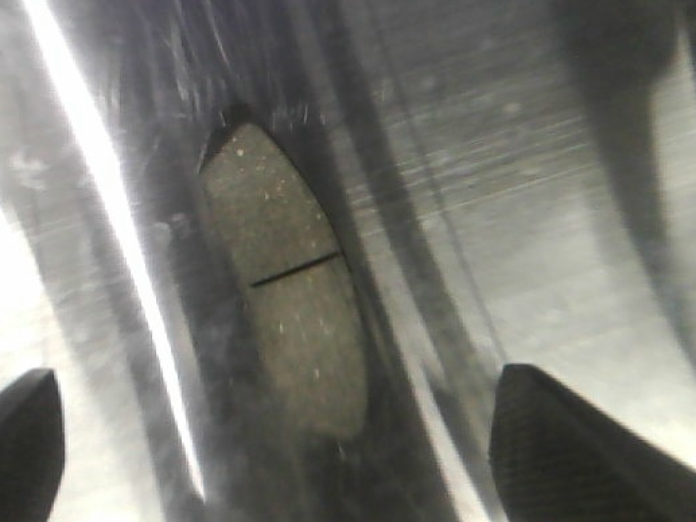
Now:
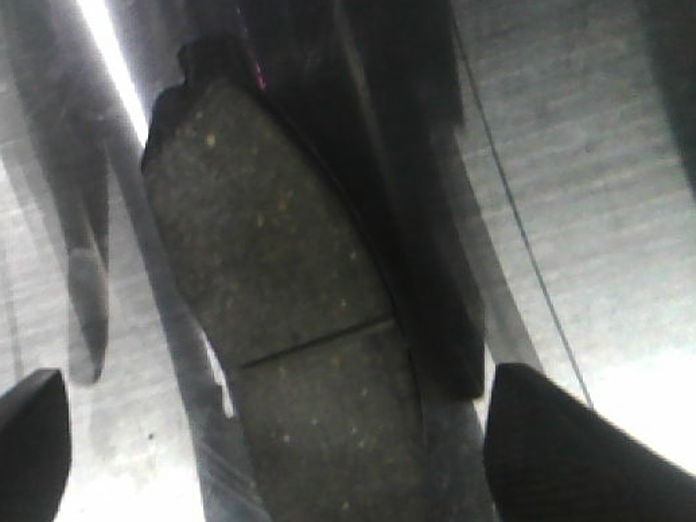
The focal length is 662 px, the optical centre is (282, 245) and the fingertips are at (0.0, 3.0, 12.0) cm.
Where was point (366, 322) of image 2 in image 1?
[326, 255]
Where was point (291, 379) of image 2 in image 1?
[284, 291]
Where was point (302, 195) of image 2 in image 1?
[289, 182]
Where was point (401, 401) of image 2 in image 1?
[348, 303]
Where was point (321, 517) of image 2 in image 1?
[302, 379]
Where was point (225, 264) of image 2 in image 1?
[247, 221]
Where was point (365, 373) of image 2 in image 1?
[326, 286]
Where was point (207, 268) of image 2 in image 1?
[237, 224]
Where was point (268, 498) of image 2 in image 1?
[269, 369]
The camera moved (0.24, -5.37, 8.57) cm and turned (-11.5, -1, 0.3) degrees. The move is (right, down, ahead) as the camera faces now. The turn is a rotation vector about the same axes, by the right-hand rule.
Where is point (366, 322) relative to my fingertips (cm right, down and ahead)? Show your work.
Same point in image 1: (326, 255)
Lens distortion: small
With the camera's turn undone = (326, 255) rotated by (11.5, 1, -0.3) degrees = (338, 120)
Parallax in y = 120 − 322 = -202 px
Pixels from centre = 120 − 245 = -125 px
Depth = (focal length × move down − pixels from centre × move ahead) ÷ parallax = (662 × (-5.37) − (-125) × 8.57) ÷ (-202) = (-3554.94 − (-1071.25)) ÷ (-202) = -2483.69 ÷ (-202) = 12.3 cm
Right of the camera = (x − centre x) × depth ÷ focal length = (366 − 282) × 12.3 ÷ 662 = 1.6 cm
Down from the camera = (y − centre y) × depth ÷ focal length = (322 − 245) × 12.3 ÷ 662 = 1.4 cm
From the fingertips = (right, down, depth) − fingertips = (1.6, 1.4, 12.3) − (0.0, 3.0, 12.0) = (1.6, -1.6, 0.3) cm
If I closed now, would that point be between the fingertips? maybe
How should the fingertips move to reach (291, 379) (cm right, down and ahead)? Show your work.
Same point in image 1: (284, 291)
Lens distortion: small
With the camera's turn undone = (284, 291) rotated by (11.5, 1, -0.3) degrees = (296, 158)
Parallax in y = 158 − 379 = -221 px
Pixels from centre = 158 − 245 = -87 px
Depth = (focal length × move down − pixels from centre × move ahead) ÷ parallax = (662 × (-5.37) − (-87) × 8.57) ÷ (-221) = (-3554.94 − (-745.59)) ÷ (-221) = -2809.35 ÷ (-221) = 12.7 cm
Right of the camera = (x − centre x) × depth ÷ focal length = (291 − 282) × 12.7 ÷ 662 = 0.2 cm
Down from the camera = (y − centre y) × depth ÷ focal length = (379 − 245) × 12.7 ÷ 662 = 2.6 cm
From the fingertips = (right, down, depth) − fingertips = (0.2, 2.6, 12.7) − (0.0, 3.0, 12.0) = (0.2, -0.4, 0.7) cm
If I closed now, would that point be between the fingertips? maybe
